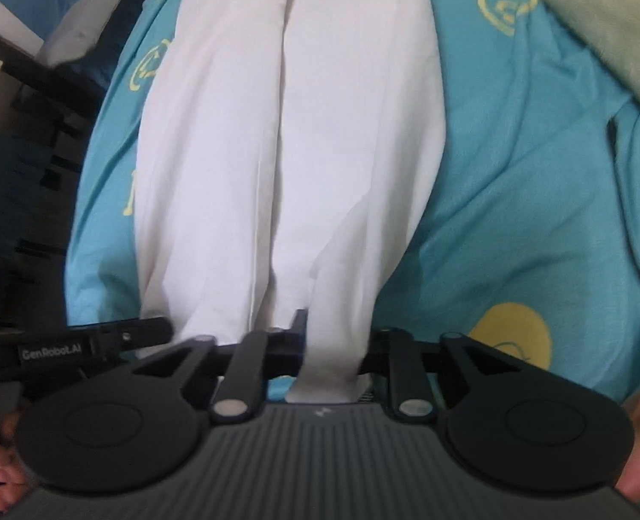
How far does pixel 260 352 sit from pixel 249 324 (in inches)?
4.26

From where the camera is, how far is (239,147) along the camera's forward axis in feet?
0.689

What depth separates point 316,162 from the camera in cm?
19.0

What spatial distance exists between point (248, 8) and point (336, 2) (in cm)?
9.3

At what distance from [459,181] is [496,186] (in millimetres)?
23

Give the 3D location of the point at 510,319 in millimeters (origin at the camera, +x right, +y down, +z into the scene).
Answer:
(103, 34, 148)

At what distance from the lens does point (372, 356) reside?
0.093m

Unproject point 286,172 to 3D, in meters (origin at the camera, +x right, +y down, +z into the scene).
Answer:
(-0.022, -0.056, 0.197)

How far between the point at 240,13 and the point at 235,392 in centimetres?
32.5

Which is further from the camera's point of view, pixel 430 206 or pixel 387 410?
pixel 430 206

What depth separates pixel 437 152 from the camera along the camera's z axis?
0.146m

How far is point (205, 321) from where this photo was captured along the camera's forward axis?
199 mm

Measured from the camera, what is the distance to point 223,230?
204 millimetres

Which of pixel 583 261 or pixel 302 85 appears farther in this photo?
pixel 302 85

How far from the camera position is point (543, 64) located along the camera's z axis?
0.159 m

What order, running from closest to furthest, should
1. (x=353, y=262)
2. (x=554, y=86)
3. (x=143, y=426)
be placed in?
1. (x=143, y=426)
2. (x=353, y=262)
3. (x=554, y=86)

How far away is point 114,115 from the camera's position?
0.965ft

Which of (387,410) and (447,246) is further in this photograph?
(447,246)

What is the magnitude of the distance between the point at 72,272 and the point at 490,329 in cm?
39.7

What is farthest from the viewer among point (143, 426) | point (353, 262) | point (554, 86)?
point (554, 86)

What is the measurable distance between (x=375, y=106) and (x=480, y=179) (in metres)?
0.080

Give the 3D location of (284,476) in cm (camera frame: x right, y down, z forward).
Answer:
(-0.6, 3.4, 4.1)

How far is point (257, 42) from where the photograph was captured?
21.9 cm
